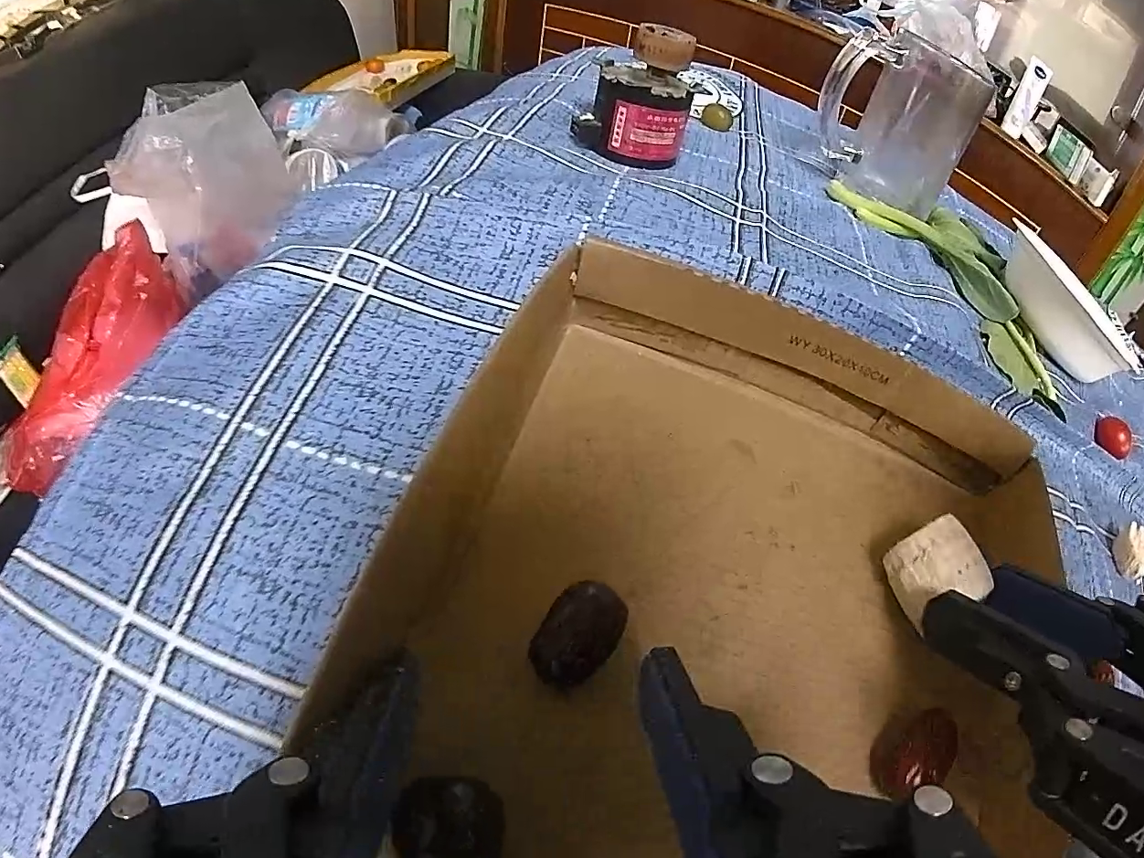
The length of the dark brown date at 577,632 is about 28 millimetres.
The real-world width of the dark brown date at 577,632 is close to 19 millimetres.
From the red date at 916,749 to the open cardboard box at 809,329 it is 139 millimetres.
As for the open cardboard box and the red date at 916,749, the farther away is the open cardboard box.
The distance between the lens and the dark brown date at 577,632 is 128 millimetres.
